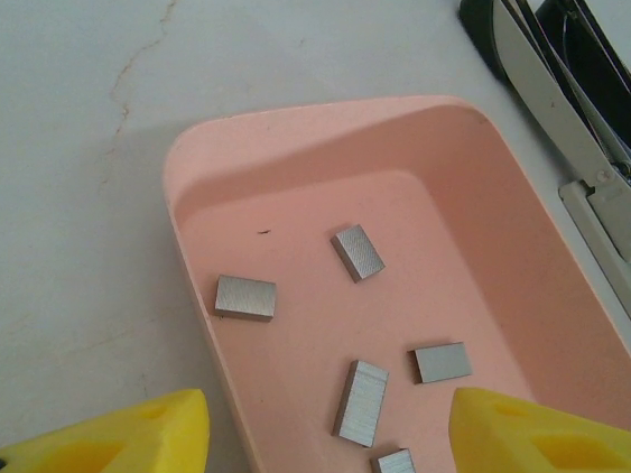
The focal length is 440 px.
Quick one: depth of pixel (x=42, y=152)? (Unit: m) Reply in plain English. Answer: The range from the camera to pixel (x=42, y=152) is 0.149 metres.
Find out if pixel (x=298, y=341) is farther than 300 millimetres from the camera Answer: Nope
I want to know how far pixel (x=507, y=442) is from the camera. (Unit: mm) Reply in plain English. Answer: In this image, the depth of pixel (x=507, y=442) is roughly 66 millimetres.
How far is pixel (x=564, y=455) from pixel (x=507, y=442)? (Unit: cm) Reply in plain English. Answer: Between pixel (x=564, y=455) and pixel (x=507, y=442), the distance is 1.2 centimetres.
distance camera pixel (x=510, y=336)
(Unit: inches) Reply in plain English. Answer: The estimated depth of pixel (x=510, y=336) from the camera is 7.2 inches.
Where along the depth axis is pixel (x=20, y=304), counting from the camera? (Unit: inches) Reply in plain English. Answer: The camera is separated from pixel (x=20, y=304) by 5.1 inches.
